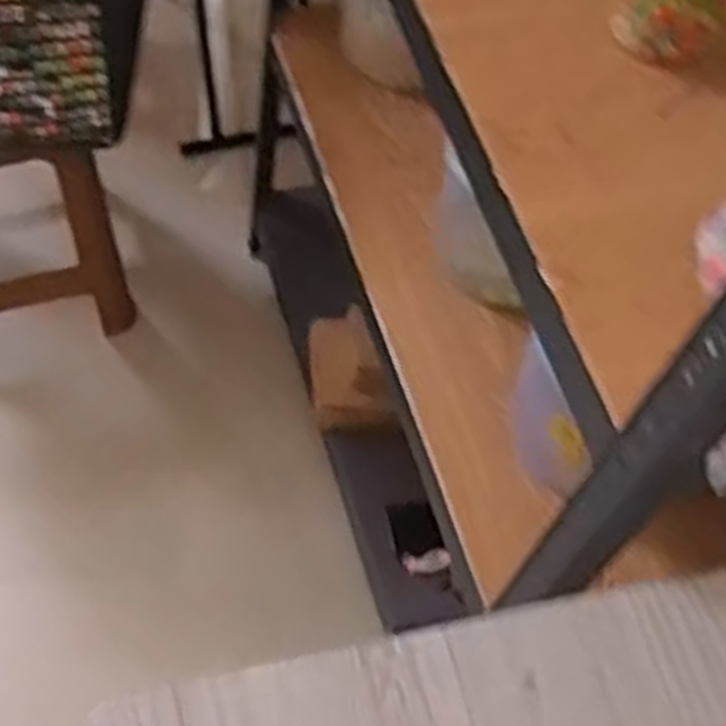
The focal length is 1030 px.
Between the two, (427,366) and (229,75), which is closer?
(427,366)

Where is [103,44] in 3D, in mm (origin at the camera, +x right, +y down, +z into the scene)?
(-296, -359, 1163)

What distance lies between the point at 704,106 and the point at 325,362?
757 mm

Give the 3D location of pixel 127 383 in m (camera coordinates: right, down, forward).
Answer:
(-0.445, 0.039, 1.897)

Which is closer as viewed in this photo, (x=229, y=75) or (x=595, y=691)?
(x=595, y=691)

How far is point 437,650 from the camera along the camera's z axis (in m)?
0.720

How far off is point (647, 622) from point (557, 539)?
0.105 m

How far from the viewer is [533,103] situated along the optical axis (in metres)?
0.905

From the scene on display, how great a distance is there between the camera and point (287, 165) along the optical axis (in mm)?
1730

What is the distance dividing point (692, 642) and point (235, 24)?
1.860 metres

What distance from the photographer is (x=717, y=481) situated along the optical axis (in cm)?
70.4

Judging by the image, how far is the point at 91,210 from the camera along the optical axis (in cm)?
160.8

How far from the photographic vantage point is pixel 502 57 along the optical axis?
3.027 ft

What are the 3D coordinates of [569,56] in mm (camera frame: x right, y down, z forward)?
(168, -258, 937)

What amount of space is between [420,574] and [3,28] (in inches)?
34.56

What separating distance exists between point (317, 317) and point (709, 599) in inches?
35.47

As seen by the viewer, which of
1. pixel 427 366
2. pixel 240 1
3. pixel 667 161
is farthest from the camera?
pixel 240 1

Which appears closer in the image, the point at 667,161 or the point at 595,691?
the point at 595,691

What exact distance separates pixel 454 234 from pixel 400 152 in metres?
0.169

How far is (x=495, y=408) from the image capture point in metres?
1.140

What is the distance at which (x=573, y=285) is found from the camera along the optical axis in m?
0.786

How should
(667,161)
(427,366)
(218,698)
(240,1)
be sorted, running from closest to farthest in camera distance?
(218,698), (667,161), (427,366), (240,1)

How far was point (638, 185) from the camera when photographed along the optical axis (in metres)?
0.875
